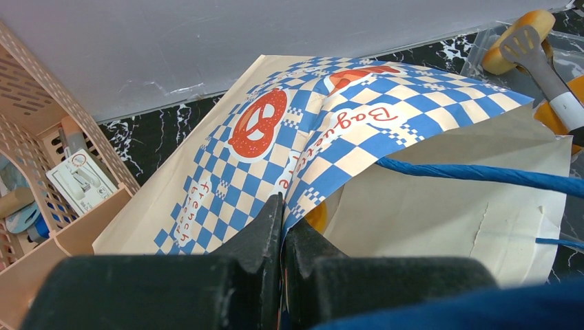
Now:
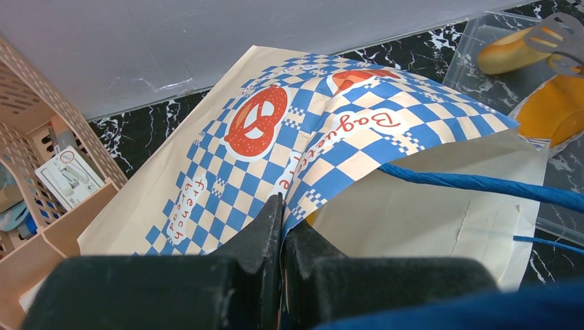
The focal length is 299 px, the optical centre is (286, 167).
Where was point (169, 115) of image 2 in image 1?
[179, 119]
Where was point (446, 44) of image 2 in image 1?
[458, 54]
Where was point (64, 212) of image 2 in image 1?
[75, 215]
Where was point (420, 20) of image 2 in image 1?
[432, 30]
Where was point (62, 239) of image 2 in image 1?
[75, 244]
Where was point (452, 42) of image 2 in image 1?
[463, 53]
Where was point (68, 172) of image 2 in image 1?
[79, 175]
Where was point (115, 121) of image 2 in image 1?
[125, 124]
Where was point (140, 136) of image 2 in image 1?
[151, 140]
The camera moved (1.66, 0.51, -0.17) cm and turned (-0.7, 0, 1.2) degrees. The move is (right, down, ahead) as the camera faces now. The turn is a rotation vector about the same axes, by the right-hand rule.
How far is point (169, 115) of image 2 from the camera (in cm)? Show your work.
Same point in image 1: (179, 119)
Lens distortion: small
Without the rotation = (179, 119) rotated by (0.7, 0, -1.2) degrees = (178, 118)
Parallax in x = 178 − 169 = 9 px, too small to triangulate
Depth ≈ 48.8 cm
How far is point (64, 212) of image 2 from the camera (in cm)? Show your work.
Same point in image 1: (75, 215)
Lens distortion: small
Without the rotation = (75, 215) rotated by (0.7, 0, -1.2) degrees = (76, 216)
Parallax in x = 76 − 64 = 12 px
Pixels from centre = 76 − 286 = -210 px
Depth = (focal length × move right − pixels from centre × move ahead) ÷ parallax = (299 × 1.66 − (-210) × (-0.17)) ÷ 12 = (496.34 − 35.7) ÷ 12 = 460.64 ÷ 12 = 38.4 cm
